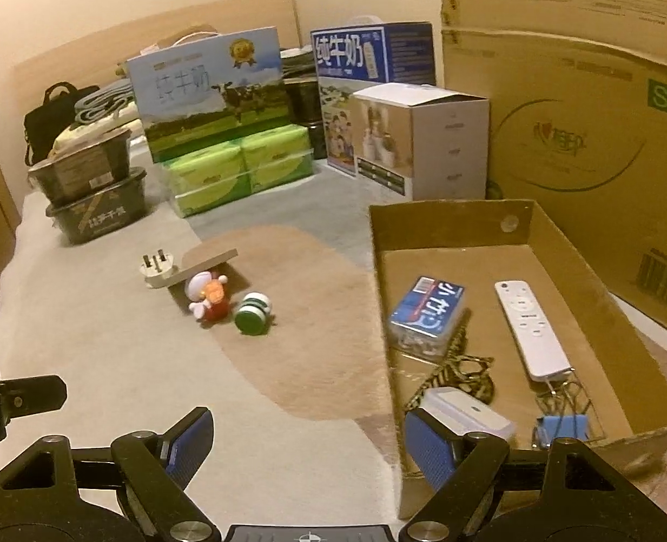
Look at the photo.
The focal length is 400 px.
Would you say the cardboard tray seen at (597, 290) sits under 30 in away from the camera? yes
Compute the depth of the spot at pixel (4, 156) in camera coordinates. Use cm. ~127.0 cm
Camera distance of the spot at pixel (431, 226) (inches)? ~18.6 in
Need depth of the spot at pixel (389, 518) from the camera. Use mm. ~228 mm
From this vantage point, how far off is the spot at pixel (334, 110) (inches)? ~27.1 in
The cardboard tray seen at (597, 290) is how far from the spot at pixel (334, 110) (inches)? ~21.0 in
